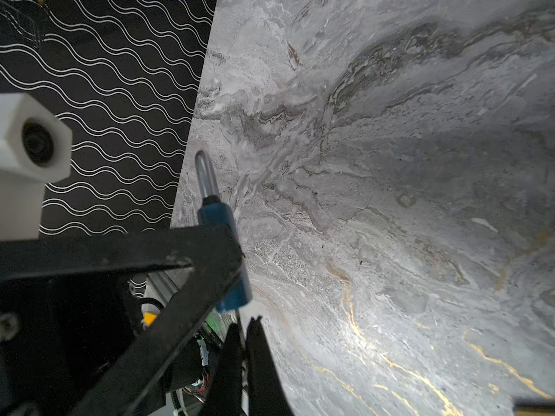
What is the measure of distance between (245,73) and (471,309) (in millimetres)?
410

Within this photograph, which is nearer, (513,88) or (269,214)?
(513,88)

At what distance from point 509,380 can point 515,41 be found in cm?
21.5

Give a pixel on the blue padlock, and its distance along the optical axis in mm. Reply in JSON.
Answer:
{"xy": [216, 216], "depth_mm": 80}

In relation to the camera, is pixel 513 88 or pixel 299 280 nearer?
pixel 513 88

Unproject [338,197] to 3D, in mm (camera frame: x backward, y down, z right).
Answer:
(-262, -11, 63)

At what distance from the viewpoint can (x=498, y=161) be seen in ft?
0.62

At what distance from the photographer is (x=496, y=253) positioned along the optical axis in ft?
0.60

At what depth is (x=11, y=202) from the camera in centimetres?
8.5

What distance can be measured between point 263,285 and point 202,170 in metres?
0.26

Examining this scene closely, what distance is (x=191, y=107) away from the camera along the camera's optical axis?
0.59m

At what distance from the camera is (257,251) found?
1.090 feet

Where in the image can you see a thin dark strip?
(239,318)

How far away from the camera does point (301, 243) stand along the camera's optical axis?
286mm

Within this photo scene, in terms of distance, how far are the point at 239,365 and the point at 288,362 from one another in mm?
241

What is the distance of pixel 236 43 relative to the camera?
1.438ft

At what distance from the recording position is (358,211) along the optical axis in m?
0.25

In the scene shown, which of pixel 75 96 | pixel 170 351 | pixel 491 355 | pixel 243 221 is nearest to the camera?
pixel 170 351

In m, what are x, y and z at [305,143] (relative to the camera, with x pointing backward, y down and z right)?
(-0.300, -0.076, 0.033)
